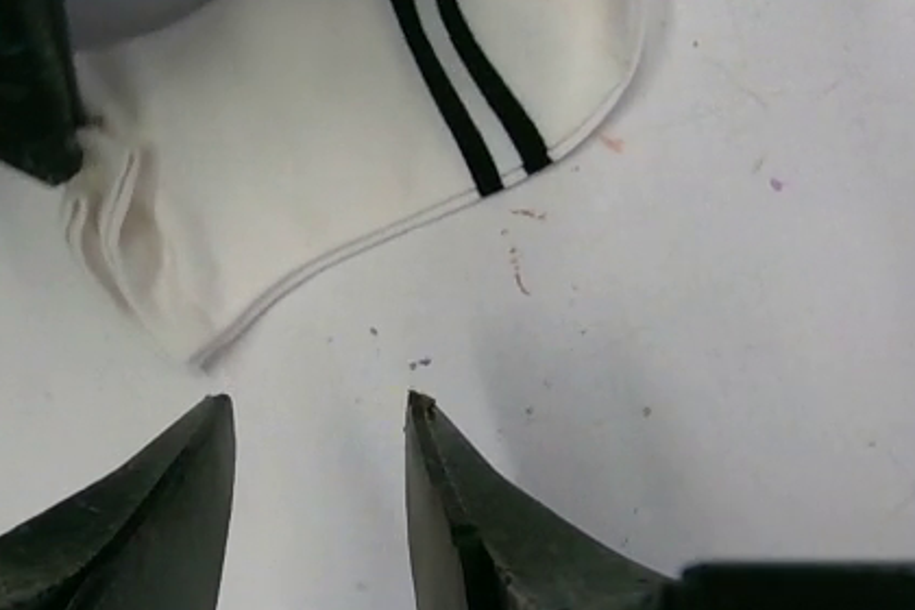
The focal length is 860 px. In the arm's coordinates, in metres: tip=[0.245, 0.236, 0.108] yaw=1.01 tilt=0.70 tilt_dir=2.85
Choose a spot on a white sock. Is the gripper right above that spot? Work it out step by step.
White sock: at (316, 114)
Spot straight below the gripper: (409, 307)
Error right in the image: about -0.027 m
Error up in the image: about 0.054 m
Image right, in the arm's axes = (cos(yaw), sin(yaw)) = (cos(1.01), sin(1.01)) = (0.532, 0.847)
Image up, in the arm's axes = (-sin(yaw), cos(yaw)) = (-0.847, 0.532)
Move = error right * image right + error up * image up = -0.027 * (0.532, 0.847) + 0.054 * (-0.847, 0.532) = (-0.060, 0.006) m
Target = tip + move = (0.245, 0.236) + (-0.060, 0.006) = (0.185, 0.242) m
Distance to move = sqrt((-0.060)^2 + 0.006^2) = 0.060 m
Lined up (within 0.02 m)? 0.060 >= 0.02, so no
